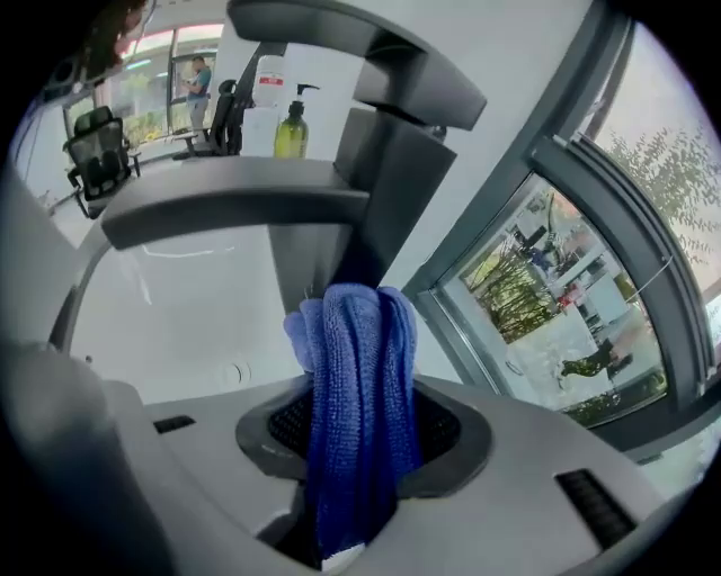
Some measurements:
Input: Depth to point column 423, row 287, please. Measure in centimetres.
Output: 64.6cm
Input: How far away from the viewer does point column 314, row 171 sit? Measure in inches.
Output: 2.5in
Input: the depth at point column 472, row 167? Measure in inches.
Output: 10.5in
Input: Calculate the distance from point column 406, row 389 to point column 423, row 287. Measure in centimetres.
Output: 60.9cm
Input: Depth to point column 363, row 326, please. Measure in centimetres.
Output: 9.3cm
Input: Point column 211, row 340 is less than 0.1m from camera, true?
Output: no
